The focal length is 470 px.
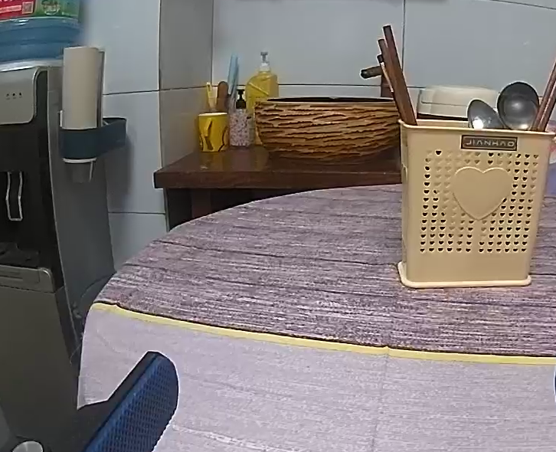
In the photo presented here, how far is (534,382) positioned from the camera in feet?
0.903

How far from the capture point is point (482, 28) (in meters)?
1.254

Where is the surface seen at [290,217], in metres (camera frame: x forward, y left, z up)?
(0.668, -0.018, 0.012)

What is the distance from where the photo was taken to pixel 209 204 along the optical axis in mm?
1075

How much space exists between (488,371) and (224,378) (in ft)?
0.607

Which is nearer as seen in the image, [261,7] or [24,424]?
[24,424]

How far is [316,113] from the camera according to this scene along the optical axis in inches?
38.97

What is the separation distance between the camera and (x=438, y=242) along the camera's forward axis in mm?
421

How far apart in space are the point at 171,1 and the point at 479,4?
2.972 ft

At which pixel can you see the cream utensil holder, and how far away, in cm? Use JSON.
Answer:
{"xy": [472, 206], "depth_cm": 40.2}

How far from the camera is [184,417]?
27.5 centimetres

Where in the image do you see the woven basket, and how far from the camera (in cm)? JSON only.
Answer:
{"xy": [323, 126], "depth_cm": 99.9}

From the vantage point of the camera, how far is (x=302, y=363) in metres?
0.329

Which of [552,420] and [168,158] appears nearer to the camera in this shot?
[552,420]

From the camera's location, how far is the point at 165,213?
1.150m

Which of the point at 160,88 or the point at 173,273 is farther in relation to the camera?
the point at 160,88

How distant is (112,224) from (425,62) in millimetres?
1014

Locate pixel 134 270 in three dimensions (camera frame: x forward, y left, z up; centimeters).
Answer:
(50.0, 15.9, -4.8)

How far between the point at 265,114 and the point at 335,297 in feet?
2.379
